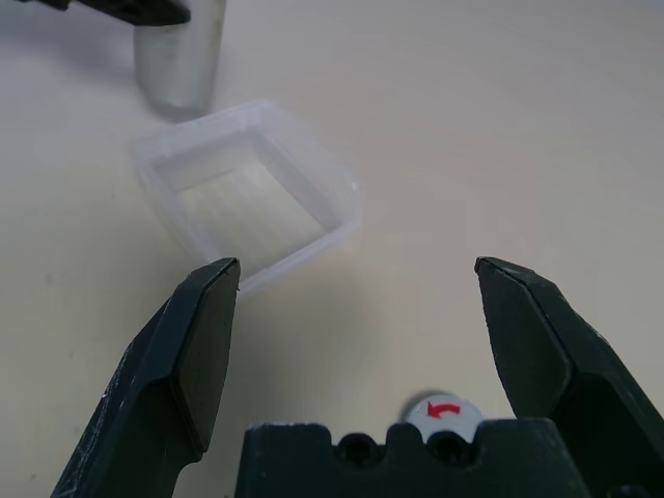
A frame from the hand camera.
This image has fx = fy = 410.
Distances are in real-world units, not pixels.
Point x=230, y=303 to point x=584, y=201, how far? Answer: 34.2 cm
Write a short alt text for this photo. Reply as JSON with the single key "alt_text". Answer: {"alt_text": "View between two dark gripper fingers over a pale surface with some objects on it"}
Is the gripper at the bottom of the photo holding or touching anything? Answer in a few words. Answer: Nothing, its fingers are open
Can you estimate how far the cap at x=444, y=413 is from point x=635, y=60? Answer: 62.8 cm
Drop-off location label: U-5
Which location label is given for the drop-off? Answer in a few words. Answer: U-5
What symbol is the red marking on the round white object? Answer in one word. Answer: Arrow
